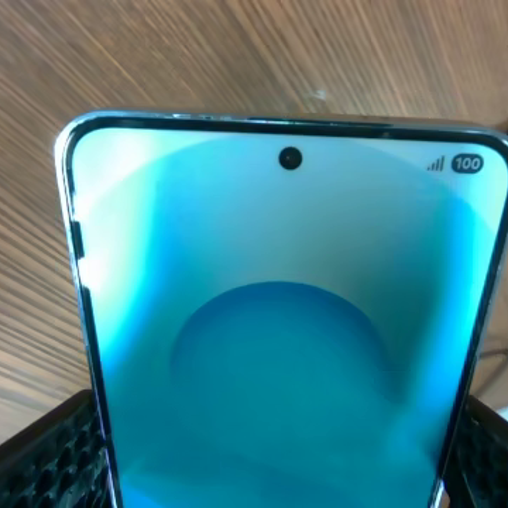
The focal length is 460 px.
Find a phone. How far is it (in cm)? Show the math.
Pixel: (288, 240)
Opposite edges: (81, 309), (487, 309)
Size in the image = 487 - 81 = 406 px
True size: about 6.9 cm
Distance = focal length * true size / size in the image = 460 * 6.9 / 406 = 7.8 cm
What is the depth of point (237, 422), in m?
0.09
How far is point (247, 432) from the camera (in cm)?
8.8
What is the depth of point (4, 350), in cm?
26.5
